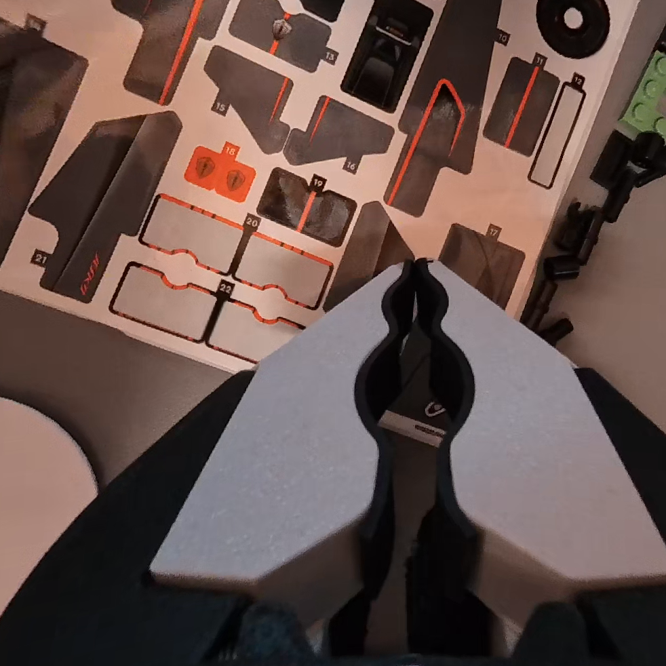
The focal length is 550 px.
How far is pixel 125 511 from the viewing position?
0.08 m

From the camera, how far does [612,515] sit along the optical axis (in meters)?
0.07

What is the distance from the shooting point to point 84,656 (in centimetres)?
6.2

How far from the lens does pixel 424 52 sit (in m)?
0.15

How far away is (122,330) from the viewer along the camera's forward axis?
150 mm

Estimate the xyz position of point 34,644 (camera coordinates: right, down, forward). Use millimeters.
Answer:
(-30, 32, 63)

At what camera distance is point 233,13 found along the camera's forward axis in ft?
0.48

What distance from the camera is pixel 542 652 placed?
0.175ft

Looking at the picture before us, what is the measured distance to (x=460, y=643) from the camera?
6.17 inches

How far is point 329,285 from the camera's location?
152 millimetres
